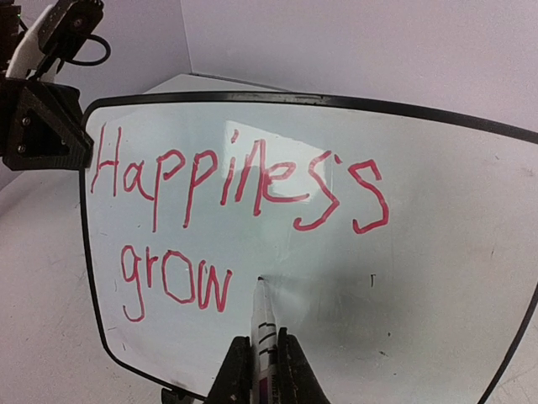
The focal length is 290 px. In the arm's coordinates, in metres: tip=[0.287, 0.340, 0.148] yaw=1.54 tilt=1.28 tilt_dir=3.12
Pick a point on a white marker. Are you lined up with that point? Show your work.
White marker: at (264, 324)
Spot straight below the gripper: (277, 401)
Gap right in the image ≈ -0.002 m
Gap up in the image ≈ 0.009 m
Image right, in the arm's axes = (cos(yaw), sin(yaw)) = (cos(1.54), sin(1.54)) = (0.031, 1.000)
Image up, in the arm's axes = (-sin(yaw), cos(yaw)) = (-1.000, 0.031)
Move = gap right × image right + gap up × image up = -0.002 × (0.031, 1.000) + 0.009 × (-1.000, 0.031) = (-0.009, -0.002) m
New position = tip + move = (0.287, 0.340) + (-0.009, -0.002) = (0.278, 0.338) m
Distance to move = √((-0.009)² + (-0.002)²) = 0.009 m
Lined up (within 0.02 m)? 0.009 < 0.02, so yes
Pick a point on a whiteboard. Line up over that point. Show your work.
Whiteboard: at (383, 216)
Spot straight below the gripper: (277, 401)
Gap right in the image ≈ 0.054 m
Gap up in the image ≈ 0.054 m
Image right, in the arm's axes = (cos(yaw), sin(yaw)) = (cos(1.54), sin(1.54)) = (0.031, 1.000)
Image up, in the arm's axes = (-sin(yaw), cos(yaw)) = (-1.000, 0.031)
Move = gap right × image right + gap up × image up = 0.054 × (0.031, 1.000) + 0.054 × (-1.000, 0.031) = (-0.052, 0.056) m
New position = tip + move = (0.287, 0.340) + (-0.052, 0.056) = (0.235, 0.396) m
Distance to move = √((-0.052)² + 0.056²) = 0.076 m
Lined up before moving (within 0.02 m)? 0.076 ≥ 0.02, so no
